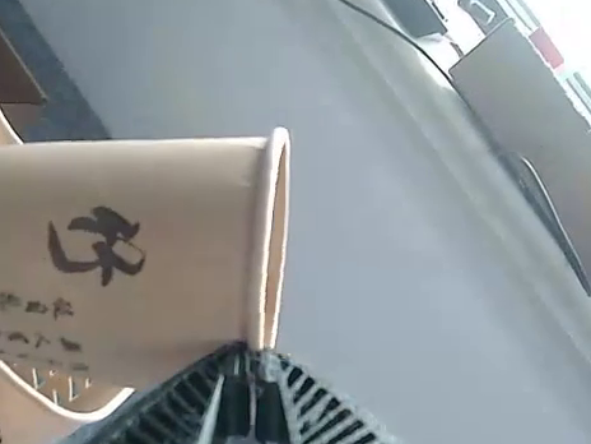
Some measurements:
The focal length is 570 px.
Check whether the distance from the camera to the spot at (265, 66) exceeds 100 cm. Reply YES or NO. NO
